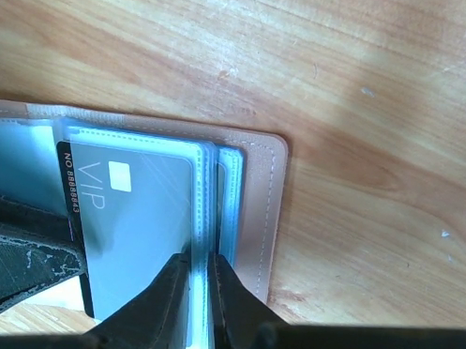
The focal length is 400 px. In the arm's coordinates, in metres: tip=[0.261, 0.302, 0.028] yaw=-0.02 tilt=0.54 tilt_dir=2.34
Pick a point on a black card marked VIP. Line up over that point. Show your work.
Black card marked VIP: pixel (131, 217)
Spot straight below the gripper: (196, 242)
Error right in the picture ≈ -0.020 m
Error up in the picture ≈ 0.015 m
Picture right, in the arm's axes = (cos(yaw), sin(yaw)) = (cos(-0.02), sin(-0.02)) = (1.000, -0.020)
Picture up, in the arm's axes = (-sin(yaw), cos(yaw)) = (0.020, 1.000)
Move = error right × picture right + error up × picture up = -0.020 × (1.000, -0.020) + 0.015 × (0.020, 1.000) = (-0.020, 0.015) m
New position = tip + move = (0.261, 0.302) + (-0.020, 0.015) = (0.241, 0.317) m
Distance to move = √((-0.020)² + 0.015²) = 0.025 m
Already lined up (within 0.02 m)? 0.025 ≥ 0.02, so no
